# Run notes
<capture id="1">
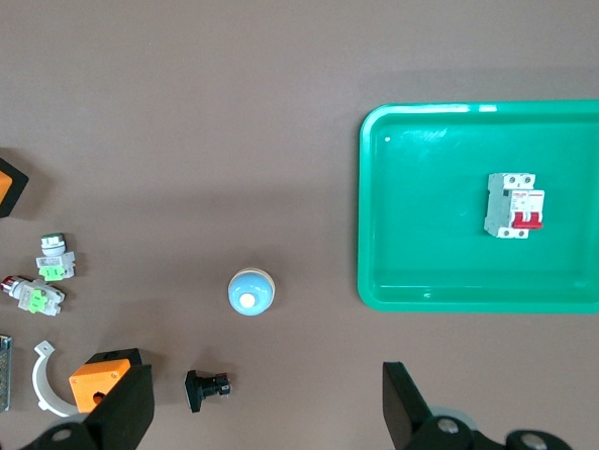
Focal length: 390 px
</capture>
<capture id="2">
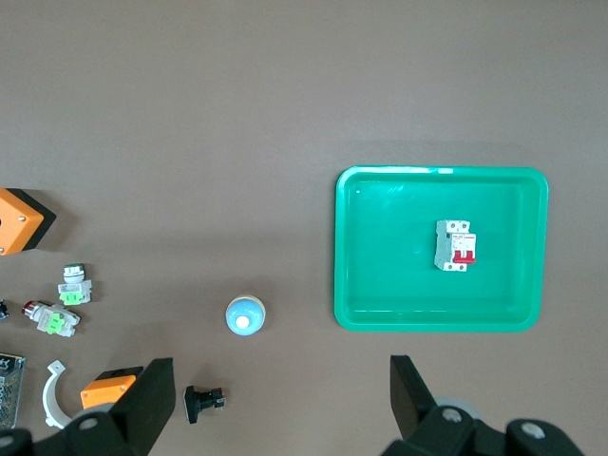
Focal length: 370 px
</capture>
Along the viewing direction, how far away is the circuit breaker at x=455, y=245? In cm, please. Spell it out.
fifty-four centimetres
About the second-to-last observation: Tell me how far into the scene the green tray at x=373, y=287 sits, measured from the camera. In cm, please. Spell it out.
fifty-two centimetres
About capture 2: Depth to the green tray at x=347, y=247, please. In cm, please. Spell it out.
fifty-nine centimetres
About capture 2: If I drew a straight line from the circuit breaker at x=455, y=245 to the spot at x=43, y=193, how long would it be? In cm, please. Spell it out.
sixty-six centimetres
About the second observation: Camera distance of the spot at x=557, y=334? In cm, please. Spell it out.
sixty-two centimetres
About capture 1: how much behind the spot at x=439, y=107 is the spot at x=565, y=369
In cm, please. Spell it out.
eight centimetres
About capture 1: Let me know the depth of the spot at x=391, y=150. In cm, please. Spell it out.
fifty centimetres
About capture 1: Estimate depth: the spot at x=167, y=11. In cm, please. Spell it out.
forty-nine centimetres
